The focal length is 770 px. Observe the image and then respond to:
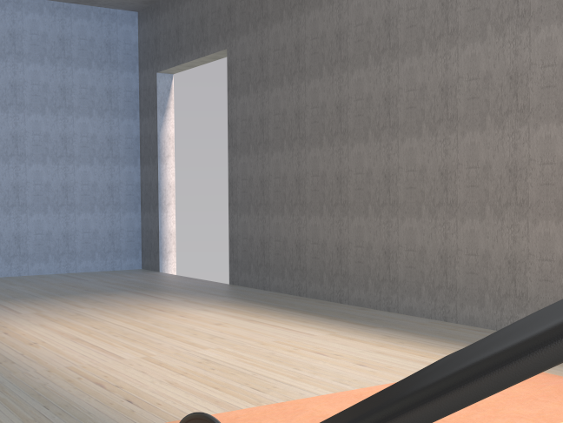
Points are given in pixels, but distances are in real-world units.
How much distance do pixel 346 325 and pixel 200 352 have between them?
1.12 meters

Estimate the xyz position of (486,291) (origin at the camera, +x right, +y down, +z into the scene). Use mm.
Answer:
(1156, 451, 4403)

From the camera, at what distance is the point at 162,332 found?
431 cm

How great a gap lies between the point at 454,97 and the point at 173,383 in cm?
249

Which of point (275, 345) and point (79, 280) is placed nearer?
point (275, 345)

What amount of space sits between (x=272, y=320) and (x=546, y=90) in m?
2.02

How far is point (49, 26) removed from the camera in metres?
7.75

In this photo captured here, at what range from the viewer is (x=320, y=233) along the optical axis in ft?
18.6

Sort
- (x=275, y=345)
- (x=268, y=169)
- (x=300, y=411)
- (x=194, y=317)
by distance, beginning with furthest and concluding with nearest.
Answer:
1. (x=268, y=169)
2. (x=194, y=317)
3. (x=275, y=345)
4. (x=300, y=411)

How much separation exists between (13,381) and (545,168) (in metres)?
2.81

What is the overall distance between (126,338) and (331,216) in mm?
1987

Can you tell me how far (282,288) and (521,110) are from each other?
255 centimetres

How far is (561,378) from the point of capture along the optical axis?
318 centimetres

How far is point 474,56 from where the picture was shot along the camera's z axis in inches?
176

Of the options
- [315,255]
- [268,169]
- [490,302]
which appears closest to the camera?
[490,302]

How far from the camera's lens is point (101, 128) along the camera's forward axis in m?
8.07

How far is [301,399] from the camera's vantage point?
9.27ft

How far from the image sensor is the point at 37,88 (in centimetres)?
770

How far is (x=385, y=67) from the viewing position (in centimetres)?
508

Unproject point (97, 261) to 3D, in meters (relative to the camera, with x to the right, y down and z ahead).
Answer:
(-1.94, 0.53, 8.06)

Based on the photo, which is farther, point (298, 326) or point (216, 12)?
point (216, 12)

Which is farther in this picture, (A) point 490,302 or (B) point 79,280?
(B) point 79,280

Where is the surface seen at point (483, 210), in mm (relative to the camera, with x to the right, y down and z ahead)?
(1140, -6, 4414)
